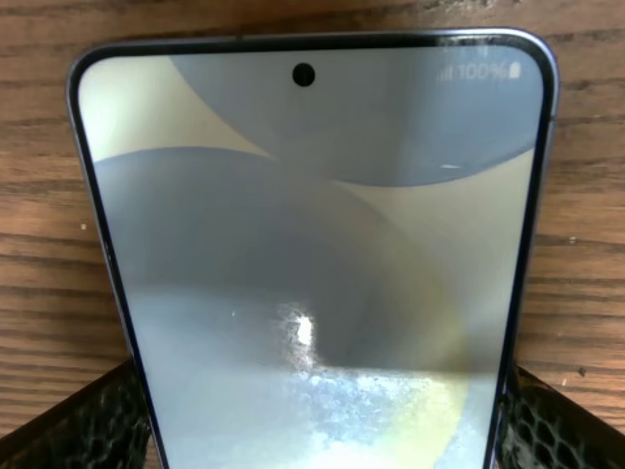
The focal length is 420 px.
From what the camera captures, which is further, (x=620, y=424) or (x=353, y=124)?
(x=620, y=424)

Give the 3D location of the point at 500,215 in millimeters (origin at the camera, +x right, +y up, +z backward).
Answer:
(32, 3, -71)

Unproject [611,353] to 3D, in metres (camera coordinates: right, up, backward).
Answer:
(0.065, -0.026, -0.088)

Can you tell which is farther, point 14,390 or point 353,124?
point 14,390

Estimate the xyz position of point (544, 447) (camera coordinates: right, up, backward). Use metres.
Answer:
(0.041, -0.038, -0.073)

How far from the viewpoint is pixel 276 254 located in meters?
0.076

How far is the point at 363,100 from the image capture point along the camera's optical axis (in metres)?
0.064

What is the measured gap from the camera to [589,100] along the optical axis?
0.226ft

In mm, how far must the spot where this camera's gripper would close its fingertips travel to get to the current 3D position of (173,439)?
37

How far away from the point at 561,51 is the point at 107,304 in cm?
9.7

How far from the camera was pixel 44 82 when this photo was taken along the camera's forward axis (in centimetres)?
7.3

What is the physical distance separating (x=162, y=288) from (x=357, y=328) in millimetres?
38

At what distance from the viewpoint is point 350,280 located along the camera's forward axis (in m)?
0.077

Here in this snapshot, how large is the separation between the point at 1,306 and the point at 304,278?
66mm

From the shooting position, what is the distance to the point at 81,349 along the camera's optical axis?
0.312ft

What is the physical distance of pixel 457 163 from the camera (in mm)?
67

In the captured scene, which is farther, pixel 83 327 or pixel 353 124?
pixel 83 327

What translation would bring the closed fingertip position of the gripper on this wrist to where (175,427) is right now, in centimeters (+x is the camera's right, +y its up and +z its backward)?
(-3.4, -0.9, 0.0)

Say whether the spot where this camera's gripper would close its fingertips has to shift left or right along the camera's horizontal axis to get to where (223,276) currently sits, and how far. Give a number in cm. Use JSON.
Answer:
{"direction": "left", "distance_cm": 1.9}

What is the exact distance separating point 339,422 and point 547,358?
47mm

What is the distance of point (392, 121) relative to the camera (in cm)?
6.5

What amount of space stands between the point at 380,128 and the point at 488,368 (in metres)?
0.053

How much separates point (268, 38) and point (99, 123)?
0.103 feet

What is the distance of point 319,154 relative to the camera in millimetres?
68
